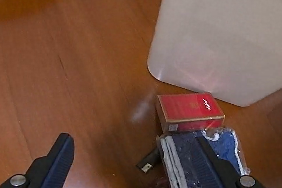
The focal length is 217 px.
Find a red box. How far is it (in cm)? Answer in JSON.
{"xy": [189, 112], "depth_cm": 27.1}
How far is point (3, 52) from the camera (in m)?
0.33
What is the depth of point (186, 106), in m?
0.28
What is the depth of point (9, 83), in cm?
30.6
